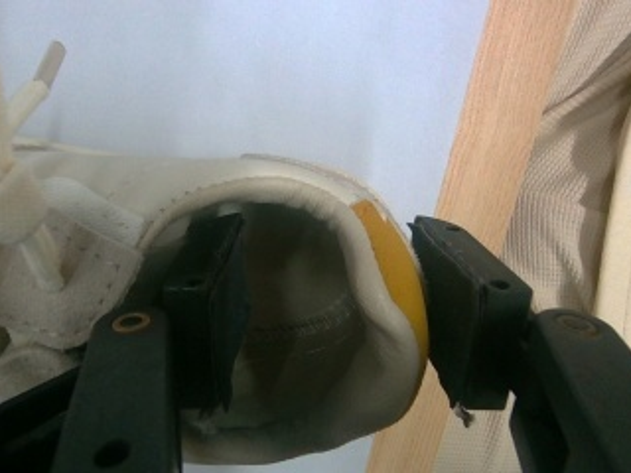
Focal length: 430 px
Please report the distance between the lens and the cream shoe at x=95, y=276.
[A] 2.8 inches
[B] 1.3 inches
A
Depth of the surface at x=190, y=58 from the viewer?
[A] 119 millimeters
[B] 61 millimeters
A
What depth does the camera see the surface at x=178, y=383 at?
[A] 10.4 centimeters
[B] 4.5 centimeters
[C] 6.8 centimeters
C
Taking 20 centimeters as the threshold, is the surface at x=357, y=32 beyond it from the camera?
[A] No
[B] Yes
A
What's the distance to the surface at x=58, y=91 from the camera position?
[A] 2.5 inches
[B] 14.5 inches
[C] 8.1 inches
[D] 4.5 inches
D
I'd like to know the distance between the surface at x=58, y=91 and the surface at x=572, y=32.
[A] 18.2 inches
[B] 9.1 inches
B
